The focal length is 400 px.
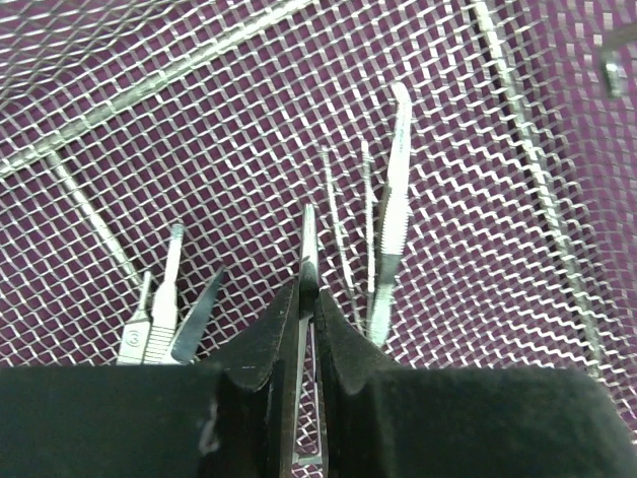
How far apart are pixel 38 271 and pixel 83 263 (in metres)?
0.017

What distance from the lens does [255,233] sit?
0.147 metres

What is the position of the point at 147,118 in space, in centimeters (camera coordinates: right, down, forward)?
(-5.7, -4.1, 13.2)

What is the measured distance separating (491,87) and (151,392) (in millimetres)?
149

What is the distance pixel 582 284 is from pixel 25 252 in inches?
8.65

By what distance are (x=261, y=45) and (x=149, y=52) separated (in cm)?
3.6

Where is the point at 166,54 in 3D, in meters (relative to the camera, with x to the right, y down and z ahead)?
(-0.049, -0.060, 0.127)

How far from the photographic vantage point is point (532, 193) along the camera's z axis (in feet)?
0.510

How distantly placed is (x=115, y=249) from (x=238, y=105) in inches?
2.69

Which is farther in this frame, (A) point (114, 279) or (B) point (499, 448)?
(A) point (114, 279)

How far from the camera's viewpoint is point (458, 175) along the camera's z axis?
0.150m

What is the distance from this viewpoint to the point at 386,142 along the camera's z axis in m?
0.144

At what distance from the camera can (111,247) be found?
14.2 cm

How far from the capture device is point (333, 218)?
146 mm

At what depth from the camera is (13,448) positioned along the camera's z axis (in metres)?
0.029

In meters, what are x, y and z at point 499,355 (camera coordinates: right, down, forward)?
(0.080, 0.051, 0.175)

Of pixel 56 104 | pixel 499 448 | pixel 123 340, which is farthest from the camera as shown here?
pixel 123 340

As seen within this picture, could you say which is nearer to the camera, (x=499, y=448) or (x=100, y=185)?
(x=499, y=448)

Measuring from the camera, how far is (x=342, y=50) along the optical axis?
133 millimetres

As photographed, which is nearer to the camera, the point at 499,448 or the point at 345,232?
the point at 499,448

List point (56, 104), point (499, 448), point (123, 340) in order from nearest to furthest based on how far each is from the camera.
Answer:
point (499, 448) < point (56, 104) < point (123, 340)

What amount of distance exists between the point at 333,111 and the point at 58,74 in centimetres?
8.9

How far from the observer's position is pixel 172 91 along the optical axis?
0.131m
